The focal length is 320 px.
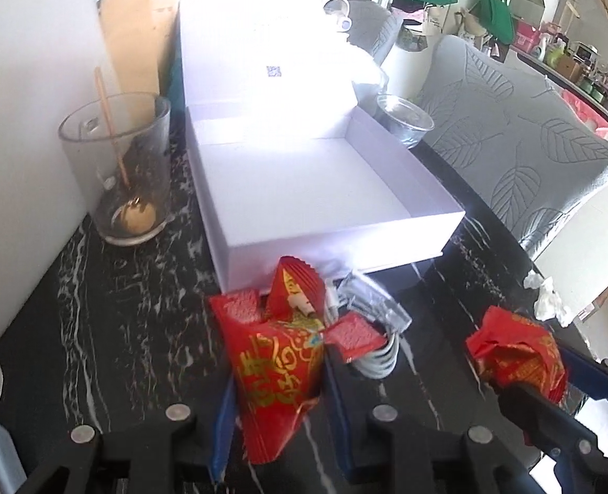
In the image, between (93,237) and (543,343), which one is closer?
(543,343)

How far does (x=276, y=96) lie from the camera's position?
1.168 feet

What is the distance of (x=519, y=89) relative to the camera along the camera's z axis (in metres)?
0.470

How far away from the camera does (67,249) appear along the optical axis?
9.04 inches

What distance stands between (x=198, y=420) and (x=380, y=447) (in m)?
0.047

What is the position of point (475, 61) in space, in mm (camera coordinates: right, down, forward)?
(358, -385, 513)

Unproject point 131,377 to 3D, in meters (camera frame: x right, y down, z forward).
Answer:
(-0.112, 0.085, 0.176)

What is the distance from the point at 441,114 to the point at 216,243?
1.810 ft

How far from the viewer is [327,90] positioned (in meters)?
0.383

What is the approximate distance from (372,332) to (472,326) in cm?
11.6

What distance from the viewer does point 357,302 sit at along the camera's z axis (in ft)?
0.772

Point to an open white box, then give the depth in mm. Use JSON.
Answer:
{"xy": [320, 189], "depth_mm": 341}

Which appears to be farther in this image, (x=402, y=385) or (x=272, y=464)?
(x=402, y=385)

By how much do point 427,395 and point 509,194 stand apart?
43.5cm

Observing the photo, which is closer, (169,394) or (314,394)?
(314,394)

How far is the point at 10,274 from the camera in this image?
0.167 metres

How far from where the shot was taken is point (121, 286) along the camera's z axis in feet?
0.718

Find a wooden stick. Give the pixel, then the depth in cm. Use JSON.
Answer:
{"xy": [107, 113], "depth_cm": 21.1}

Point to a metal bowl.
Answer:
(406, 118)

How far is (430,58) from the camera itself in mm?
1980
